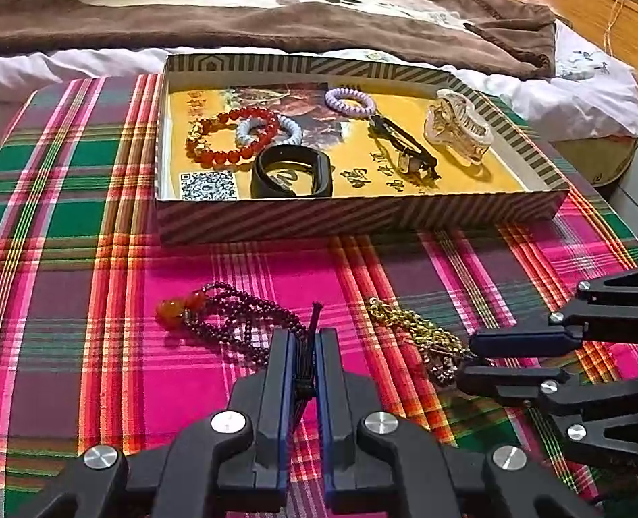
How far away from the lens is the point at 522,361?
0.726ft

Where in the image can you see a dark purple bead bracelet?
(237, 313)

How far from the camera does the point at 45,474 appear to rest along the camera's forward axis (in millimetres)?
131

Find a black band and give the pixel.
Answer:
(292, 173)

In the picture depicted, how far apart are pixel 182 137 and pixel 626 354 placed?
0.378m

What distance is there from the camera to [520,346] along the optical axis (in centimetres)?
18.9

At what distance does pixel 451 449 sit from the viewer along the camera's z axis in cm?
7.8

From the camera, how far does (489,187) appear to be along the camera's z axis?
0.339 metres

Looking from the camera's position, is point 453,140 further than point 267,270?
Yes

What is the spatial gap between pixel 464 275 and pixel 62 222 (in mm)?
263

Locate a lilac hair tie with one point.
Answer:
[349, 98]

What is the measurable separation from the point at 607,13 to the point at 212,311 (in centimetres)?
180.4

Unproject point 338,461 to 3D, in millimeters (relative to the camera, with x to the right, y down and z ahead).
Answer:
(4, 40, 75)

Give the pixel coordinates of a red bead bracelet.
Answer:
(237,131)

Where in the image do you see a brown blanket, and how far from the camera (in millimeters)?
[210, 3], 757 millimeters

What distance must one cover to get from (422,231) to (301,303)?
110 millimetres

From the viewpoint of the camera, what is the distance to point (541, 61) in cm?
88.0

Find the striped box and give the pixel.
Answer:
(359, 220)

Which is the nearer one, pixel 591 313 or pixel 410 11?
pixel 591 313

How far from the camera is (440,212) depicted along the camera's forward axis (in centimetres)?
27.4

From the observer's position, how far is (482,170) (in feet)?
1.167

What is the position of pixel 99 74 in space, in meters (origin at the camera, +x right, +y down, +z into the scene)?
(-0.316, -0.262, 0.494)

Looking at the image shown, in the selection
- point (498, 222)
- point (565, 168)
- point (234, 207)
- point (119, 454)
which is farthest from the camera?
point (565, 168)
